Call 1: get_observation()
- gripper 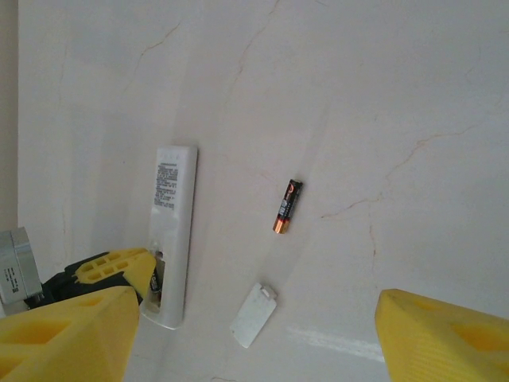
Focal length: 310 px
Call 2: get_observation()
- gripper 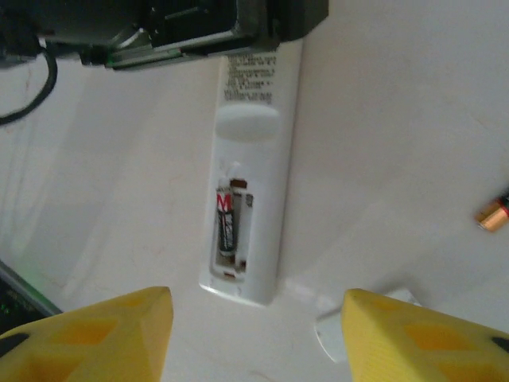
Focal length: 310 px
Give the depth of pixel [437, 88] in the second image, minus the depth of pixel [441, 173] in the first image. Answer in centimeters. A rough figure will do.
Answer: -3 centimetres
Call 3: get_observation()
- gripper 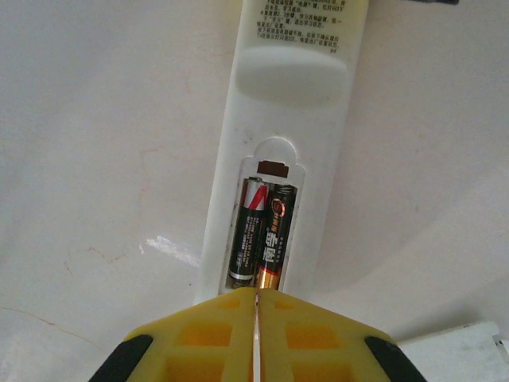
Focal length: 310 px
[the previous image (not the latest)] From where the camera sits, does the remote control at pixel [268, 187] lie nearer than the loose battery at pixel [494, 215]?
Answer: no
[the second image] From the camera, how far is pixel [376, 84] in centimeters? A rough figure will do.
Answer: 17 centimetres
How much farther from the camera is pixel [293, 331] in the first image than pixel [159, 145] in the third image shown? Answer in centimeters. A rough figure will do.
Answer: 9 centimetres
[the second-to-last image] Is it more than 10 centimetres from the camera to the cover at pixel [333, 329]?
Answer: yes
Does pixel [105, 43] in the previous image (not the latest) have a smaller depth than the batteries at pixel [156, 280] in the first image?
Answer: yes
